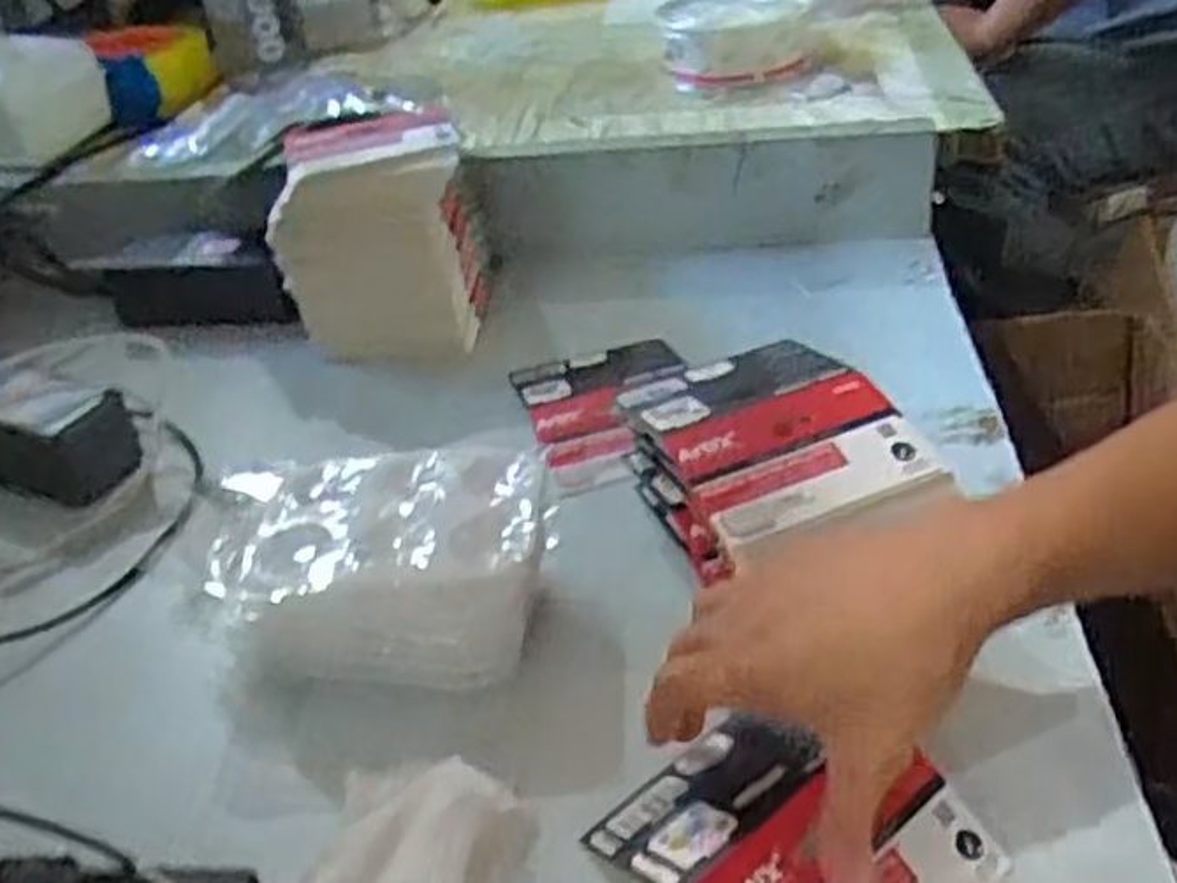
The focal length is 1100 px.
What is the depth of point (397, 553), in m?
0.456
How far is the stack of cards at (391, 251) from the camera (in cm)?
71.0
